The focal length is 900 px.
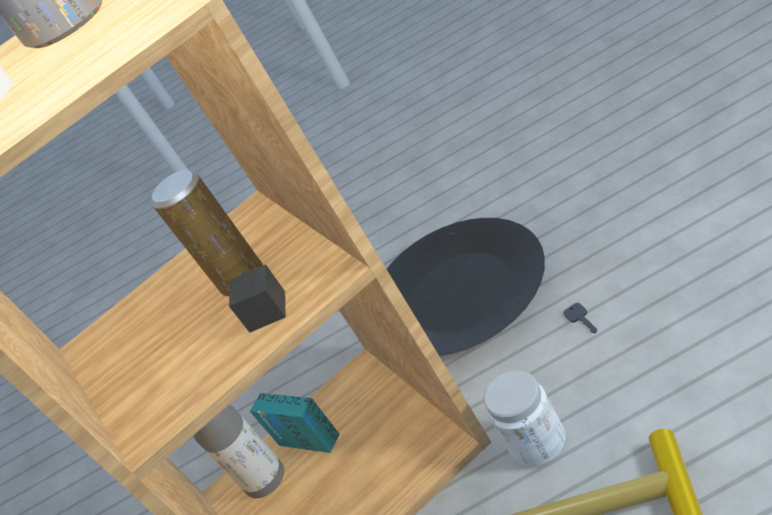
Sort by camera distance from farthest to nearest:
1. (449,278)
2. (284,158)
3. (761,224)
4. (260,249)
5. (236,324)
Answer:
(449,278) > (761,224) > (260,249) > (236,324) > (284,158)

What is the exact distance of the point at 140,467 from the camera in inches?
31.85

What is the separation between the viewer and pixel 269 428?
1.150 m

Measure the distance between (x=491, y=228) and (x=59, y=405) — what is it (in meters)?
0.721

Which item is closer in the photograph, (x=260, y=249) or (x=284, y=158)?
(x=284, y=158)

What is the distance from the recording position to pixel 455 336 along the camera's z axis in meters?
1.192

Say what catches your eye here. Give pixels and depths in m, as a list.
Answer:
- box (295, 422): 1.104 m
- cube (257, 298): 0.852 m

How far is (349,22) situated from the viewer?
2.078 metres

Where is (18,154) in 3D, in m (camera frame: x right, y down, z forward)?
(-0.268, -0.075, 0.659)

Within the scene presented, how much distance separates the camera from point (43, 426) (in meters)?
1.464

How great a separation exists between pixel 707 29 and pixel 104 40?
1.054 meters

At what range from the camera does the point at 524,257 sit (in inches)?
48.73

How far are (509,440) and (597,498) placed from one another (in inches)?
4.43

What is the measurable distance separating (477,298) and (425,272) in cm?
11.4

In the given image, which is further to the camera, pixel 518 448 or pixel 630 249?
pixel 630 249

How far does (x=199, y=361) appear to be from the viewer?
0.879 m

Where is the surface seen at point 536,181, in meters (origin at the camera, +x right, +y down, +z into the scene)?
(0.228, -0.115, 1.366)

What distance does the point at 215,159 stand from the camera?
1.875 metres
